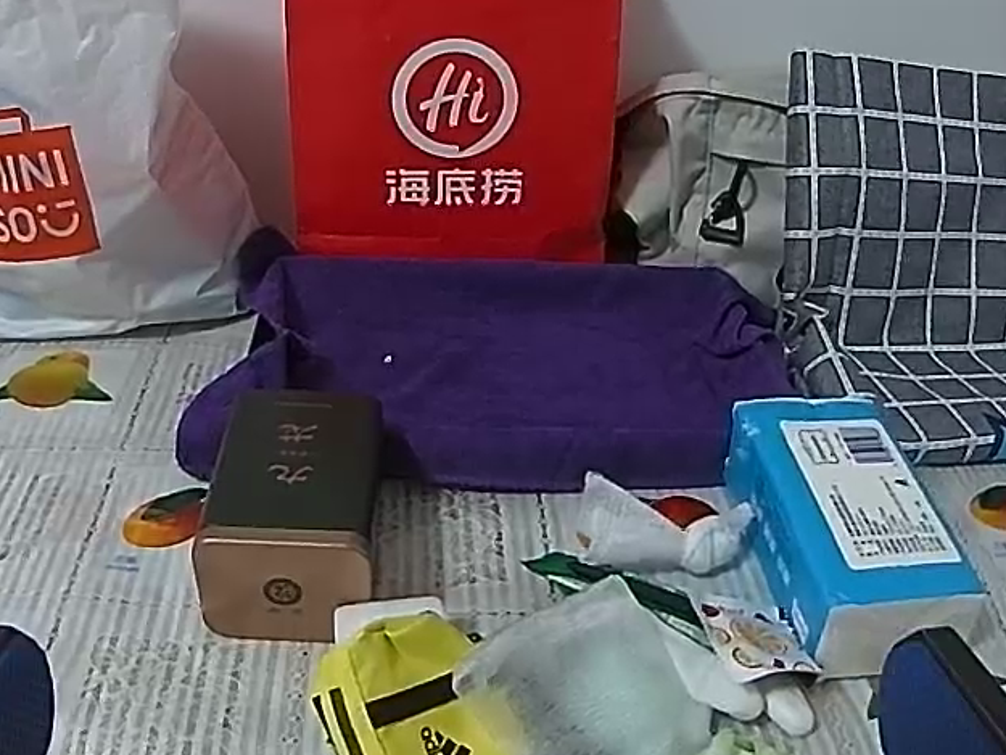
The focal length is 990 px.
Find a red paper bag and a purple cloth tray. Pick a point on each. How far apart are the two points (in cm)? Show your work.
Red paper bag: pixel (453, 50), depth ≈ 63.9 cm
Purple cloth tray: pixel (506, 371), depth ≈ 64.9 cm
Difference in the image plane ≈ 21.6 cm
Depth difference = 64.9 - 63.9 = 1.0 cm
Total distance = √(difference in the image plane² + depth difference²) = √(21.6² + 1.0²) = 21.6 cm
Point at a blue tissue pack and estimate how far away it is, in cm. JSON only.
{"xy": [865, 567], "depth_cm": 42.4}
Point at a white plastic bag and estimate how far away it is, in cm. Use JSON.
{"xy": [78, 203], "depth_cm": 58.5}
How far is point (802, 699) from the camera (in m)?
0.407
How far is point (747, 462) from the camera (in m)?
0.514
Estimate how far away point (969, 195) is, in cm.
67.1
